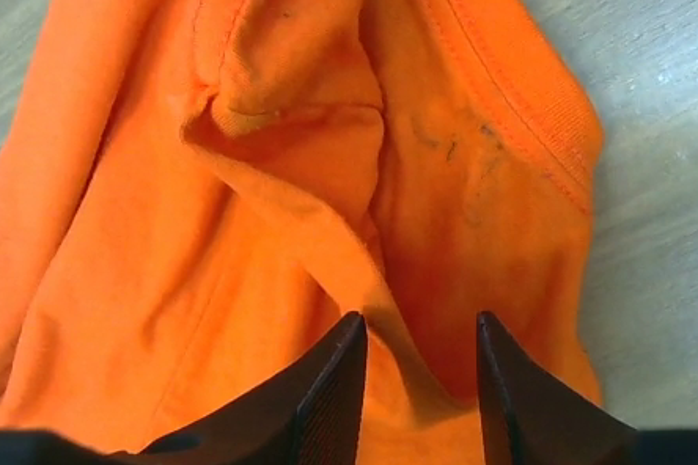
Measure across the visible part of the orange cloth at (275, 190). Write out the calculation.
True size: about 16.6 cm
Opposite edges: (25, 87), (576, 314)
Size in the image = sqrt((576 - 25)^2 + (314 - 87)^2) = 596 px
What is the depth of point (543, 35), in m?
0.156
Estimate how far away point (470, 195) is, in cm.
16.4
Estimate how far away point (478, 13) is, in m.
0.159
